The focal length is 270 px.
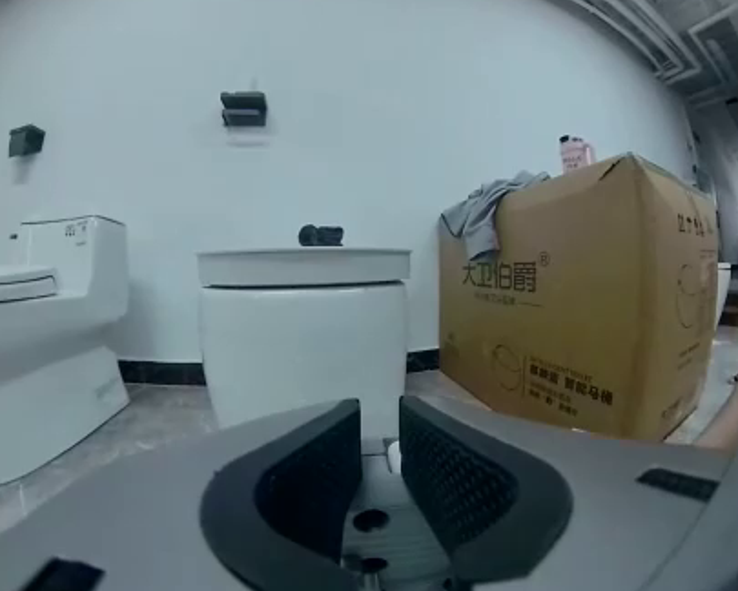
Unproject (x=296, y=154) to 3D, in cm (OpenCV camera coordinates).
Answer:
(-28.3, -53.4, 94.8)

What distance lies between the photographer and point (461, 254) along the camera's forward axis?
35.94 inches

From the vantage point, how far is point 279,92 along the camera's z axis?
900 millimetres

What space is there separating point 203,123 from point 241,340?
3.416 ft

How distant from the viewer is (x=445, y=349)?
110.1 cm

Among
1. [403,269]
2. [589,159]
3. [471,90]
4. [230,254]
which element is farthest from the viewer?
[471,90]

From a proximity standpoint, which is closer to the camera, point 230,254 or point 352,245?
point 230,254

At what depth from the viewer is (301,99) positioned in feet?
3.023

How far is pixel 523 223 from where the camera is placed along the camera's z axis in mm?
611

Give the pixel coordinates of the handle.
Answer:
(394, 456)

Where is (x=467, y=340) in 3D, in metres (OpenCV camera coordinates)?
(0.344, 0.162, 0.933)

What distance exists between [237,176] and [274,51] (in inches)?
22.78

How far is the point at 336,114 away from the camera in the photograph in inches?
37.62

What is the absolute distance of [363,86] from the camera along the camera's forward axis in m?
0.960

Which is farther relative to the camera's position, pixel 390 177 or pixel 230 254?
pixel 390 177

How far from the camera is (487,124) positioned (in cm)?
108.5

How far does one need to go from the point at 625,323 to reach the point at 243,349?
60.1cm

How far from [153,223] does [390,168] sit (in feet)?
3.108
